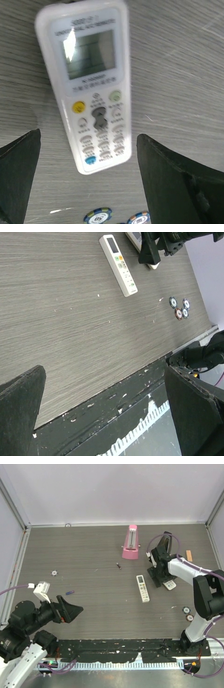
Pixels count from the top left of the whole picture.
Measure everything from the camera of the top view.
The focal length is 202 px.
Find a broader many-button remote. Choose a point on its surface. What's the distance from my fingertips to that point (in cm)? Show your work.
Where the fingertips would meet: at (87, 135), depth ≈ 14.9 cm
Broader many-button remote: at (88, 88), depth ≈ 12.7 cm
Forward = object depth - fingertip depth = 12.7 - 14.9 = -2.2 cm
Right of the fingertips ≈ 0.1 cm
Down from the fingertips ≈ -3.2 cm
Distance = √(forward² + right² + down²) = √((-2.2)² + 0.1² + (-3.2)²) = 3.9 cm
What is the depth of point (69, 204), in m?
0.234
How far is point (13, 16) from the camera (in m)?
0.112
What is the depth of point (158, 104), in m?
0.187
